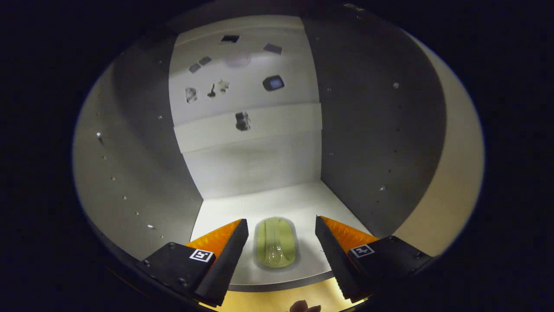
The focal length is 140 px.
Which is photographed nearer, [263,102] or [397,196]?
[397,196]

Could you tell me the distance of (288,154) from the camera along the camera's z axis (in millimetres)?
339

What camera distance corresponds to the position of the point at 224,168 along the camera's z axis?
31.9 centimetres

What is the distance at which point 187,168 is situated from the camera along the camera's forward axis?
294 millimetres

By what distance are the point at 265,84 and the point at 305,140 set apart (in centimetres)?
17.5

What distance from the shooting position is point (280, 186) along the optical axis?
0.374m

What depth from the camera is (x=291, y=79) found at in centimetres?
26.4

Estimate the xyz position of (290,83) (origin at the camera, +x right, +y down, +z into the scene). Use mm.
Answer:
(22, -197, 268)

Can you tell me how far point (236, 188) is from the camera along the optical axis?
348 mm

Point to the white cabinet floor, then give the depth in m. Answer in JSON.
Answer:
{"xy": [277, 202], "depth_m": 0.323}

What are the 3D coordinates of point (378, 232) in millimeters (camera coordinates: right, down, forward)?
(172, 142, 174)

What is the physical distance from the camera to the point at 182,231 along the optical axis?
198 mm

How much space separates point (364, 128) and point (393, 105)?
7.3cm

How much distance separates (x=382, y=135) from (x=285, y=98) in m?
0.215

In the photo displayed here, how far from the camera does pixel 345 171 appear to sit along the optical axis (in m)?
0.267

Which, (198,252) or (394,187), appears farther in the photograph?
(394,187)

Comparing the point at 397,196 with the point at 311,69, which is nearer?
the point at 397,196

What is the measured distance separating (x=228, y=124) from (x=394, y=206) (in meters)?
0.346
